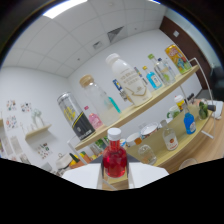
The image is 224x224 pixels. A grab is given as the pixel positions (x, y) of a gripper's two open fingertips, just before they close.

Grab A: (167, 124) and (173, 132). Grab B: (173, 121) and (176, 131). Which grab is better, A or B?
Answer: A

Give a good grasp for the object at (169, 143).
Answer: [[156, 135], [176, 125]]

